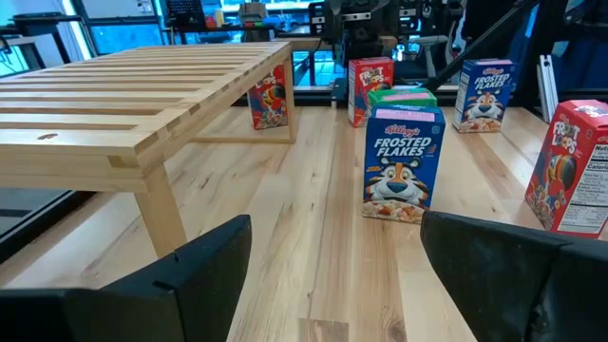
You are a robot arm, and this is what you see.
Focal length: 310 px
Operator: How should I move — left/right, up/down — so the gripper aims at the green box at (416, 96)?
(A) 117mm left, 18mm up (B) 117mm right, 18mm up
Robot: (B)
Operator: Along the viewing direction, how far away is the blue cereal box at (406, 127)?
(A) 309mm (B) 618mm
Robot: (A)
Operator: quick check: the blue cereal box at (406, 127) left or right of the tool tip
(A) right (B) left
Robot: (A)
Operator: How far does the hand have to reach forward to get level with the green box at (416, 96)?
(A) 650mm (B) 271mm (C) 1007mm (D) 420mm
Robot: (B)
